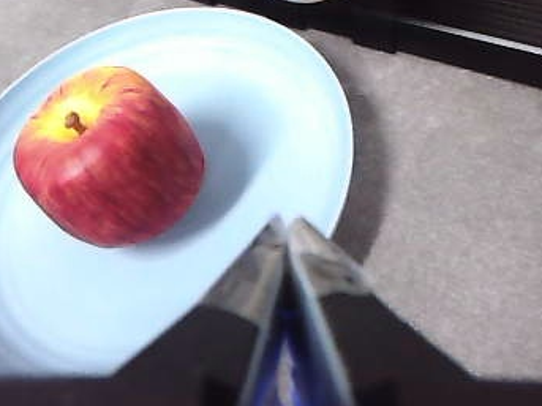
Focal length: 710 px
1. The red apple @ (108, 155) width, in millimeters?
72 mm.
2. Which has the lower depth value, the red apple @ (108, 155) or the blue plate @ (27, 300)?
The red apple.
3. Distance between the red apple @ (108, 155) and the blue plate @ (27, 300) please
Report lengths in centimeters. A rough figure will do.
10 cm.
